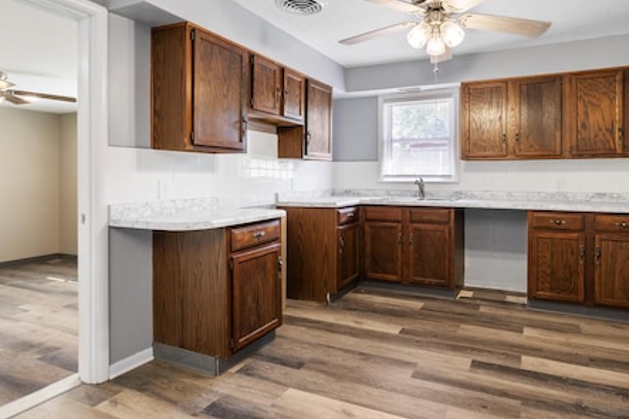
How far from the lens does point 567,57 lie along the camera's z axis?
3.34 meters

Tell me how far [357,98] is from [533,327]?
3224 millimetres

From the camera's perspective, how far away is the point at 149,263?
2768mm

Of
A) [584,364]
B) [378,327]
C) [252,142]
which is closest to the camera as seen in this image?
[584,364]

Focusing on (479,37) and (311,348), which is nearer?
(311,348)

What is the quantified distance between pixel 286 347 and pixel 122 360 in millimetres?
985

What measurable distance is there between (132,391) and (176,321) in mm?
432

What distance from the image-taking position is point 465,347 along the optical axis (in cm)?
270

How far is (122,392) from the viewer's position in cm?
240

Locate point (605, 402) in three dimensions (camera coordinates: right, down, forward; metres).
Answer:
(1.54, 1.02, 1.94)

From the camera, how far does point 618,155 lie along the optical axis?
3.16 meters

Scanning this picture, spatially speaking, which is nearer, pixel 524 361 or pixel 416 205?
pixel 524 361

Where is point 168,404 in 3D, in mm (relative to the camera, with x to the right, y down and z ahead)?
(-739, 1005, 2243)

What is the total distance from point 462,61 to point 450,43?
1869 mm

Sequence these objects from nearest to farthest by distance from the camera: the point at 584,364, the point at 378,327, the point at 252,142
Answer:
the point at 584,364 < the point at 378,327 < the point at 252,142

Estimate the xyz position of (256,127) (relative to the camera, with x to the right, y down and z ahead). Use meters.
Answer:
(-0.53, -0.80, 3.79)

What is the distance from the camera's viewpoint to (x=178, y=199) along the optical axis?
2.94 metres

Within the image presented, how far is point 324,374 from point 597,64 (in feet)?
11.6

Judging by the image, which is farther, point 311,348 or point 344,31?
point 344,31

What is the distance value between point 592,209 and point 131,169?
349 centimetres

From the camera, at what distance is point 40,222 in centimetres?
657

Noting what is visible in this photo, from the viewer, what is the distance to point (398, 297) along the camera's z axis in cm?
386

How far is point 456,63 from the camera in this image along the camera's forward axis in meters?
3.91
